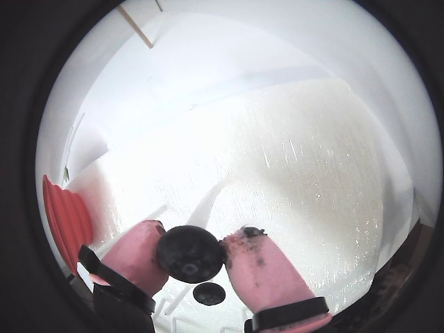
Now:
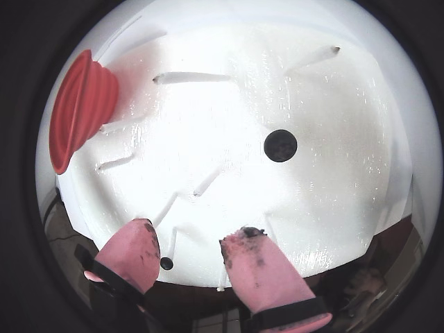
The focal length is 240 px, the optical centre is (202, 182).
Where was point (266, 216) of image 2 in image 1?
out of view
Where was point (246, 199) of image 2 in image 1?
out of view
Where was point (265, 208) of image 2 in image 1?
out of view
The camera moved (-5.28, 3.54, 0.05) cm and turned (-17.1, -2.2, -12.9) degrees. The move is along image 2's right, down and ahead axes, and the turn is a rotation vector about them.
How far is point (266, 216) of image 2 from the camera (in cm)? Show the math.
Match in image 1: out of view, so can't triangulate
Estimated depth: about 15.5 cm
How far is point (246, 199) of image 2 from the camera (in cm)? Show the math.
Match in image 1: out of view, so can't triangulate
Estimated depth: about 15.5 cm
